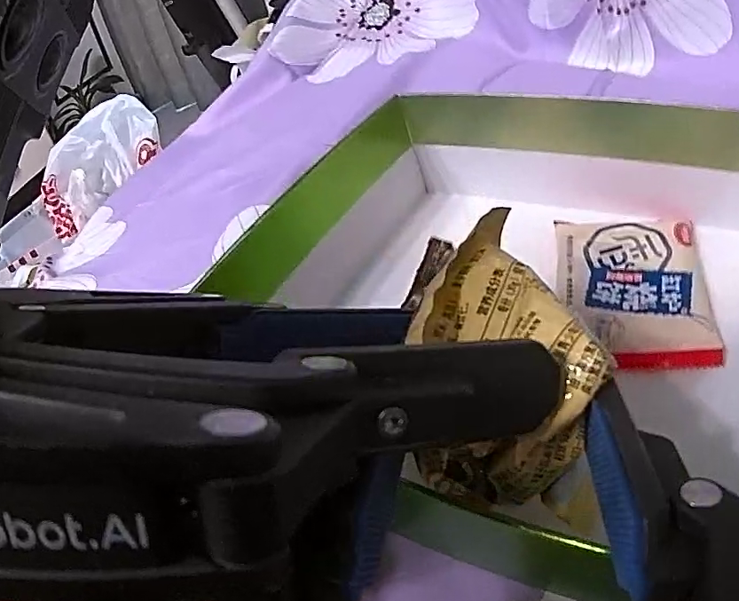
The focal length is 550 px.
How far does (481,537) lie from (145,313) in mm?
99

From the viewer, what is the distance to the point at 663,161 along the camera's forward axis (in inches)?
8.86

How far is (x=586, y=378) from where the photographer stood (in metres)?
0.10

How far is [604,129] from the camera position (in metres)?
0.23

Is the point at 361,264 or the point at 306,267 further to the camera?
the point at 361,264

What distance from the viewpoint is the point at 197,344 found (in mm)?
129

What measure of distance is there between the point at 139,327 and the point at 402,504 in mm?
81

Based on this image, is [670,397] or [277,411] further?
[670,397]

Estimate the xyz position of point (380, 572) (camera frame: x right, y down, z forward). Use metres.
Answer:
(-0.001, 0.099, 0.182)

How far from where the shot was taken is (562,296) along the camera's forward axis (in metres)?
0.22

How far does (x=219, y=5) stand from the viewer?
120.5cm

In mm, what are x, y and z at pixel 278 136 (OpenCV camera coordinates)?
(-85, -141, 462)

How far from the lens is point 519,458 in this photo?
0.11m

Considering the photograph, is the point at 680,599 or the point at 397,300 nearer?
the point at 680,599

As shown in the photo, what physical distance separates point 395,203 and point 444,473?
21.2 centimetres

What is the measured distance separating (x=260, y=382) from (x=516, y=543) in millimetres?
85

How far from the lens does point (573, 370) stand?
0.337 feet
